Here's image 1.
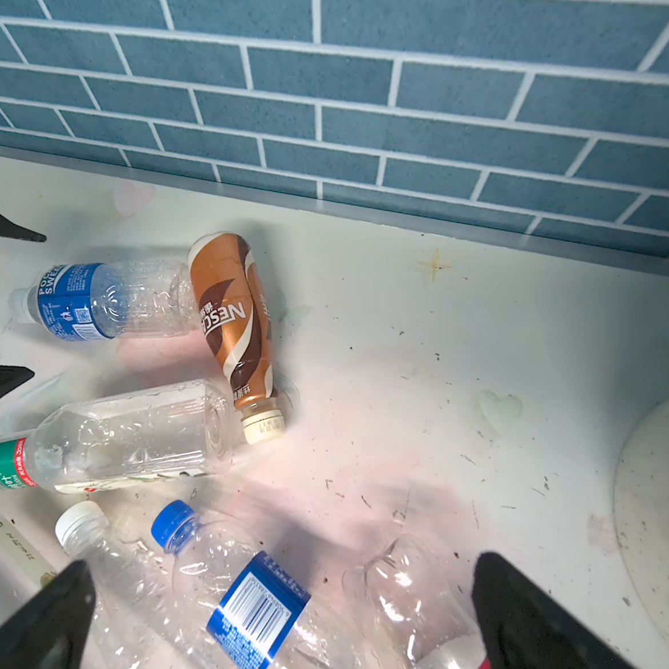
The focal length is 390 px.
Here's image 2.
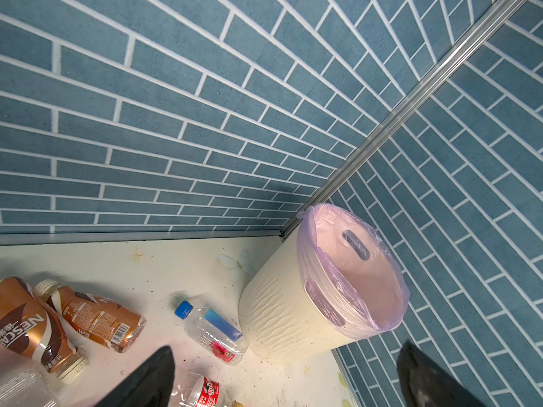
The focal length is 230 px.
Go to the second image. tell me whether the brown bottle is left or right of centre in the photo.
left
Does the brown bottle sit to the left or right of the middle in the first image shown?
left
